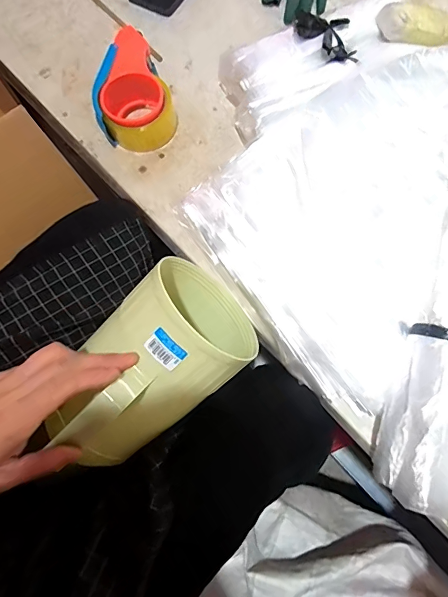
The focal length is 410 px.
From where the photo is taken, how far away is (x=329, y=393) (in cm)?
42.9

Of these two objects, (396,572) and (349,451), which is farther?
(349,451)

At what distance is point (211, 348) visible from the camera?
0.369 meters

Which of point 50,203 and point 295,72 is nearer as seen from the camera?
point 295,72

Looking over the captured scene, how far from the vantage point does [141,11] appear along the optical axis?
61.6 cm

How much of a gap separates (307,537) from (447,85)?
71.4 centimetres

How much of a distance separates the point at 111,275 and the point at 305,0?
522 millimetres

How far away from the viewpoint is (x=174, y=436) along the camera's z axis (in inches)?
16.59

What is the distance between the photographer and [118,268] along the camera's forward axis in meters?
0.483

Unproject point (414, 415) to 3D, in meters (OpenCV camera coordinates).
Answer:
(0.183, 0.111, 0.386)

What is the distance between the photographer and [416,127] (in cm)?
47.4

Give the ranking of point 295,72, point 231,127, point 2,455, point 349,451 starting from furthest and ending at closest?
point 349,451, point 231,127, point 295,72, point 2,455

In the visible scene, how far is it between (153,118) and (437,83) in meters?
0.372

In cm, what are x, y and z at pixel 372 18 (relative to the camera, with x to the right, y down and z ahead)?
(21.9, -41.5, 55.1)

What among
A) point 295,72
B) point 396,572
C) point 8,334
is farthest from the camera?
point 396,572

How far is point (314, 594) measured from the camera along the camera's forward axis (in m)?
0.608

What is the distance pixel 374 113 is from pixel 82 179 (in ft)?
1.297

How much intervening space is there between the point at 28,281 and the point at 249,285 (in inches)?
9.42

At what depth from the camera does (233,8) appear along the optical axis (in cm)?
61.0

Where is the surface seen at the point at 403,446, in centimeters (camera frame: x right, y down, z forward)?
(17.3, 14.2, 39.2)

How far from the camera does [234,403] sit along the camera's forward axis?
17.82 inches

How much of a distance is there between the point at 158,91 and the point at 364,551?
0.709 metres
